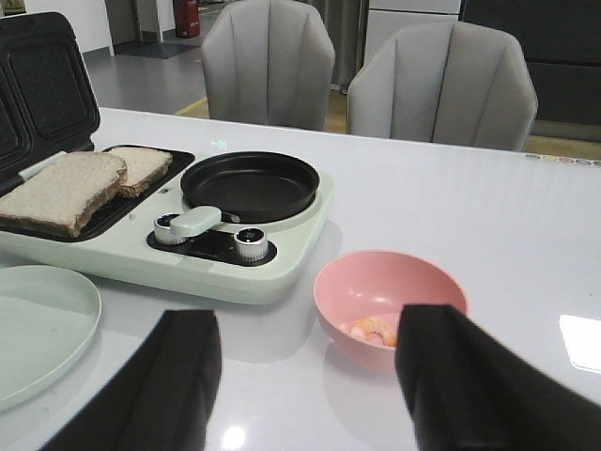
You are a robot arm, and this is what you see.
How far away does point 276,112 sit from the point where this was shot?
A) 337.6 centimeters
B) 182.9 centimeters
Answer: B) 182.9 centimeters
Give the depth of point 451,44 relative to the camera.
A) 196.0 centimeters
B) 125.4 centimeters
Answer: B) 125.4 centimeters
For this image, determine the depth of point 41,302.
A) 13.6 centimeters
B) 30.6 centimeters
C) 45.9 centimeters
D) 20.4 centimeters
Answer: C) 45.9 centimeters
